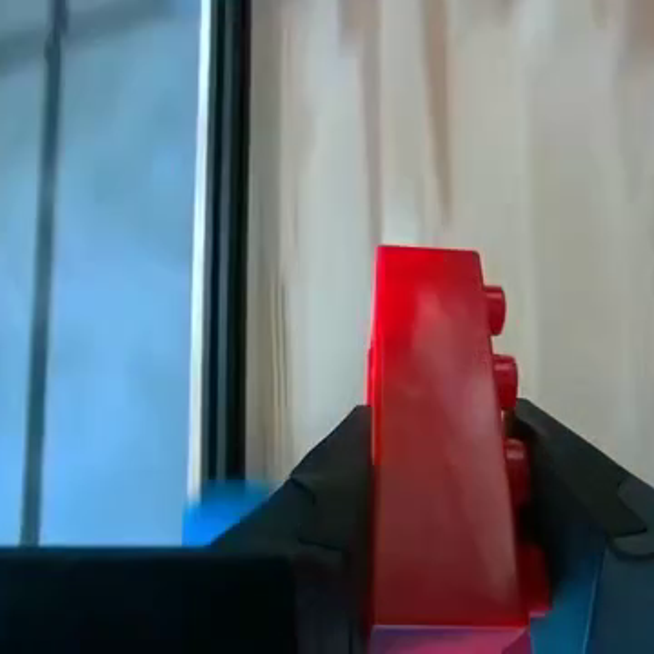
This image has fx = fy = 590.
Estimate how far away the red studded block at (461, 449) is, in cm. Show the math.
Actual size ~ 2.3 cm
Edge pixels: (371, 449), (525, 449)
Size in the image = 525 - 371 = 154 px
Depth = focal length * actual size / size in the image = 590 * 2.3 / 154 = 8.8 cm
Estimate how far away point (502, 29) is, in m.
0.340
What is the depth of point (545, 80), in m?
0.327
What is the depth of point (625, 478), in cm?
7.6
